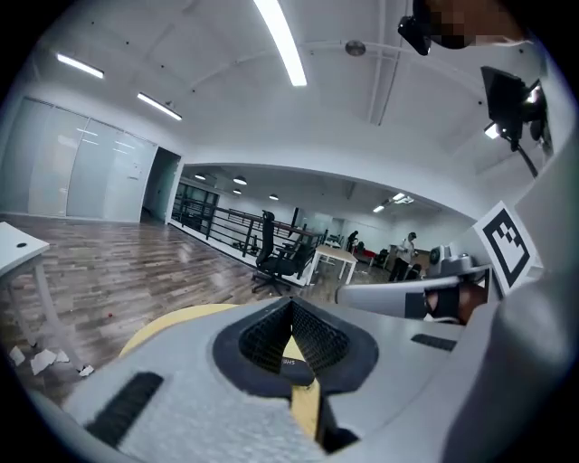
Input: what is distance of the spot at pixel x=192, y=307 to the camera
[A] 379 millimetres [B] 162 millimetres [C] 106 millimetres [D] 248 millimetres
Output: [A] 379 millimetres
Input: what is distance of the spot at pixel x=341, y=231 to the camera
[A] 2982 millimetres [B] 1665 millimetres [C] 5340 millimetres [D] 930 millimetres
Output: [C] 5340 millimetres
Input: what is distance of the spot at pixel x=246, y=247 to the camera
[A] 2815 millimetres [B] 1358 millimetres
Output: [A] 2815 millimetres
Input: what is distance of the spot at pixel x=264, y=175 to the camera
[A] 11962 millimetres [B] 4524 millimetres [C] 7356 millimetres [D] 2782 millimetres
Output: [B] 4524 millimetres
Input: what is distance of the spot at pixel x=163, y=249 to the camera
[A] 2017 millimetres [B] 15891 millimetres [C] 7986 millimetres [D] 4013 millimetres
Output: [A] 2017 millimetres
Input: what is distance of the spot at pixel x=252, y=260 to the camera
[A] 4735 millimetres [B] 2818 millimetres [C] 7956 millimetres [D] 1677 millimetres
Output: [B] 2818 millimetres
